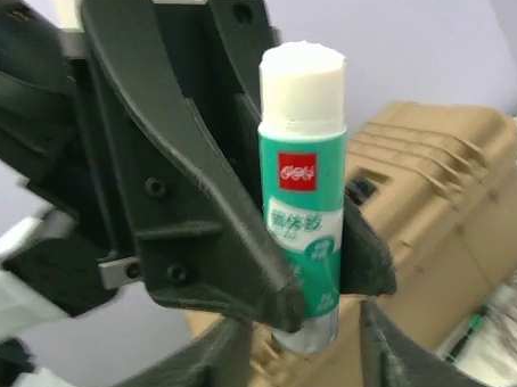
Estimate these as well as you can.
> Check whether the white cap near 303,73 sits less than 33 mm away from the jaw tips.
no
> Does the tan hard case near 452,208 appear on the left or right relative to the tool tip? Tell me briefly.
The lateral correction needed for the tan hard case near 452,208 is to the right.
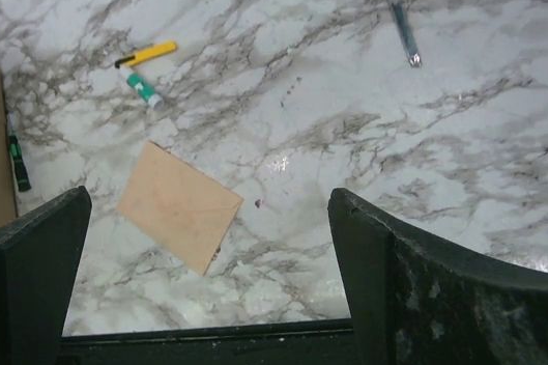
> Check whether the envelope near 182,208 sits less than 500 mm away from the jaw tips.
yes
